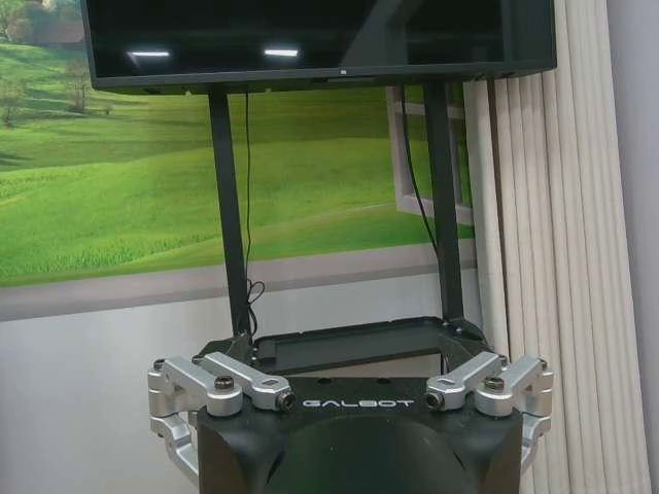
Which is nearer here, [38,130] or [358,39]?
[358,39]

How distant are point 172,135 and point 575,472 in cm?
134.5

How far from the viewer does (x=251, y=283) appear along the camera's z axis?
3.497ft

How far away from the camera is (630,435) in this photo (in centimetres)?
103.1

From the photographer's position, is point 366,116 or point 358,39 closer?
point 358,39

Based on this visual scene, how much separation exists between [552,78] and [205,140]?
34.46 inches

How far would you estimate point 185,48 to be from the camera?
773mm

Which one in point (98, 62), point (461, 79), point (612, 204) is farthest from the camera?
point (612, 204)

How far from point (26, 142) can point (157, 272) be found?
1.478 feet

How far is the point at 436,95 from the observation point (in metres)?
0.97

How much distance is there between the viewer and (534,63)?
2.880 ft

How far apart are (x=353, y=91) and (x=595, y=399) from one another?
1014mm

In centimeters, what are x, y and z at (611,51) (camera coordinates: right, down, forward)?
(72.4, -50.6, 101.1)

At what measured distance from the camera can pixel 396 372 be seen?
1087 millimetres

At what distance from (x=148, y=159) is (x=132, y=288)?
0.34 metres

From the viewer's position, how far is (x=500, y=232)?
3.283ft

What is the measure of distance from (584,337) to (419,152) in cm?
63.2

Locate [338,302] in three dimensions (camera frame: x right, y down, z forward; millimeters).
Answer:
(35, 138, 1092)

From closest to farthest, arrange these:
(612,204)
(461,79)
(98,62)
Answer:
(98,62)
(461,79)
(612,204)

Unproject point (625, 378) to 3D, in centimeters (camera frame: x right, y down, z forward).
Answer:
(76.9, 32.6, 102.4)

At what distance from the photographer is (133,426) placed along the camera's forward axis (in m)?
1.05

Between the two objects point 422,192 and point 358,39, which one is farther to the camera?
point 422,192

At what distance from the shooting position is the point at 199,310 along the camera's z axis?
1056mm
